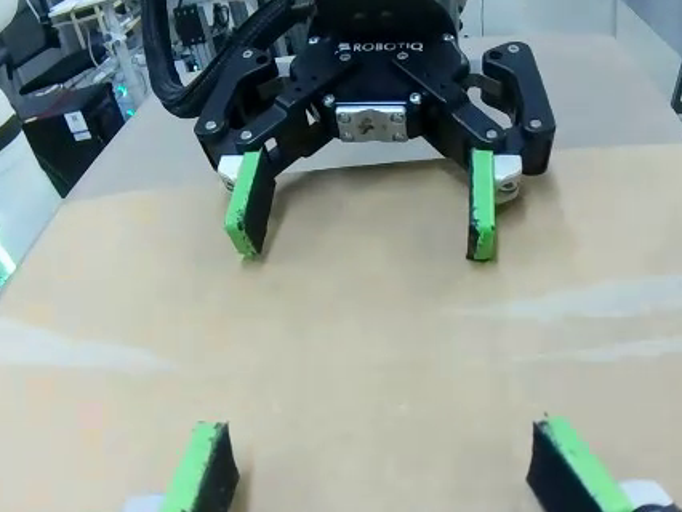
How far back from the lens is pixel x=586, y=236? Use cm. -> The distance from the camera to pixel x=586, y=236 is 19.1 centimeters.
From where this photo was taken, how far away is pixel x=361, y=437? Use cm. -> Pixel x=361, y=437 is at a depth of 15.0 centimeters.
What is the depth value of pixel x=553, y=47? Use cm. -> The distance between the lens and pixel x=553, y=47 is 62.1 centimeters.
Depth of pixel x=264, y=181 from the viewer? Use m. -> From the lens, pixel x=264, y=181 is about 0.235 meters away.
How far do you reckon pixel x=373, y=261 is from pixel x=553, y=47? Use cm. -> As the crow flies, pixel x=373, y=261 to pixel x=553, y=47 is 53.9 centimeters.
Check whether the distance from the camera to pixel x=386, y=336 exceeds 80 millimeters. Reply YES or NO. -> YES
